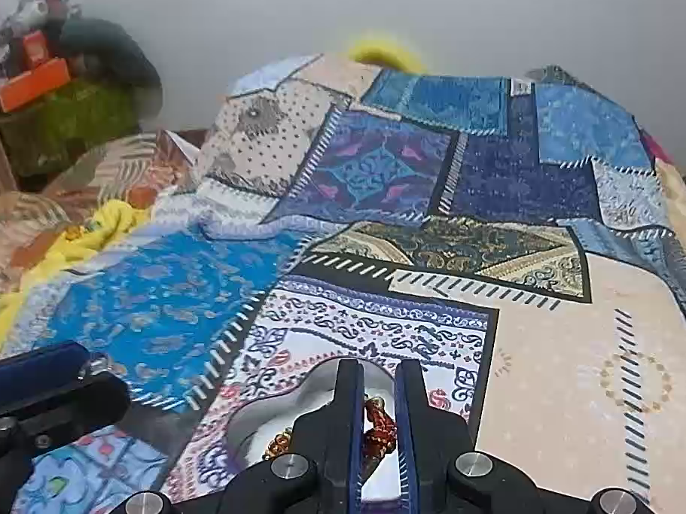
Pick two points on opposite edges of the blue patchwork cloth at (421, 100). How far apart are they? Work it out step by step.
True size ≈ 25.0 cm
Edge pixels: (364, 96), (506, 107)
Apparent size = √((506 − 364)² + (107 − 96)²) = 142 px
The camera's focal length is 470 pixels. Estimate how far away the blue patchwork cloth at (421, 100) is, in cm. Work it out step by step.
Distance from the camera = focal length × true size ÷ apparent size = 470 × 25.0 ÷ 142 = 82.7 cm
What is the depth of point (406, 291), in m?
0.361
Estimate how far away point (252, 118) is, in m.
0.687
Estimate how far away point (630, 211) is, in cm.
54.0
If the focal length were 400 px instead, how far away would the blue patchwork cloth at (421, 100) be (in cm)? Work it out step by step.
Distance from the camera = focal length × true size ÷ apparent size = 400 × 25.0 ÷ 142 = 70.4 cm
